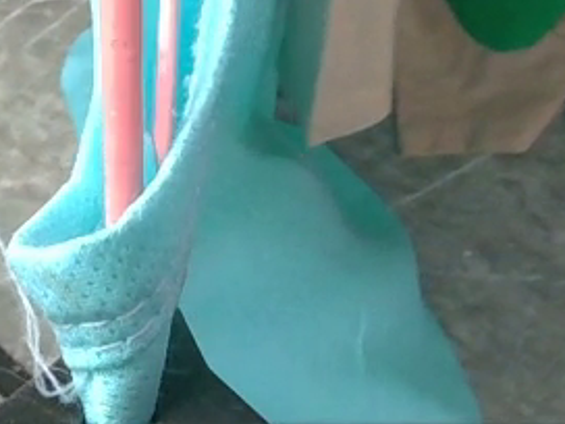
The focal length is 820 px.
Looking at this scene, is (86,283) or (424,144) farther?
(424,144)

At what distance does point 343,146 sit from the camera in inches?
22.25

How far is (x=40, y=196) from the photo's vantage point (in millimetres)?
593

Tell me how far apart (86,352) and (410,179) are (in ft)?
1.58

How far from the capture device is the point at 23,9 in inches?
24.48

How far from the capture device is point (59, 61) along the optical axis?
610mm

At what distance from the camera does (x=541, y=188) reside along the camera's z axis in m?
0.54

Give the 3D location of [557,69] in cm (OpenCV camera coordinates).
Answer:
(17.0, -8.9, 53.6)

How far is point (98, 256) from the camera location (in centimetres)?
8.3

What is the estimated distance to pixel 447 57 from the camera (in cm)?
56.0

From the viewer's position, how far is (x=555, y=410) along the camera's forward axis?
0.52 m

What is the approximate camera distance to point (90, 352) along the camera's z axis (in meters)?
0.09

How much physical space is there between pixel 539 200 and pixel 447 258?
0.07 m

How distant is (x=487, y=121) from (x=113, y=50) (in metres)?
0.48

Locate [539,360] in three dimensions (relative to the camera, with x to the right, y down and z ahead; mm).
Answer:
(156, 91, 524)

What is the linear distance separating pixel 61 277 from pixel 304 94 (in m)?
0.26

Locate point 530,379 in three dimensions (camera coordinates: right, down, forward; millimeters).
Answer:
(150, 103, 523)

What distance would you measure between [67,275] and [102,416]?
0.02 metres

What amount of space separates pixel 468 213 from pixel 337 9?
280 mm
